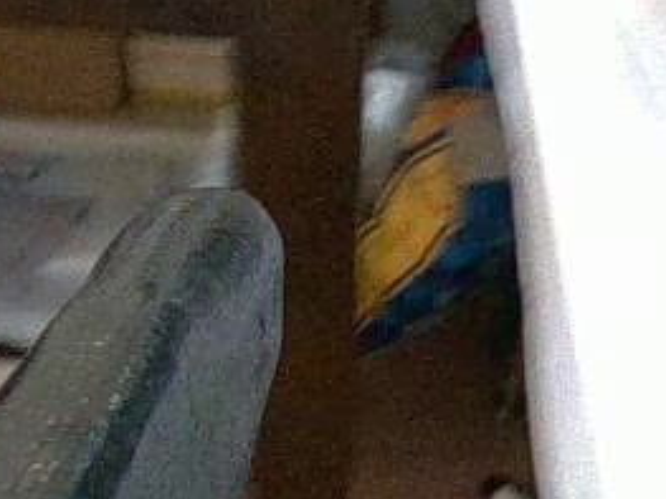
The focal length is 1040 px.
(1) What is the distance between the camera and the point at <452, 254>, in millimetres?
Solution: Approximately 830 mm.
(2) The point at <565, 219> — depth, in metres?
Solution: The depth is 0.214 m.
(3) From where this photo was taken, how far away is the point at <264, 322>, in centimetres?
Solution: I'd estimate 9.9 cm.
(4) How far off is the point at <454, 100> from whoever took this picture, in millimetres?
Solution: Around 816 mm.
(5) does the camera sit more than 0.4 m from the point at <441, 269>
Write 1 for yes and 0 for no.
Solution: 1
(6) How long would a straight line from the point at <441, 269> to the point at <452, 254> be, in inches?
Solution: Looks like 1.2 in.
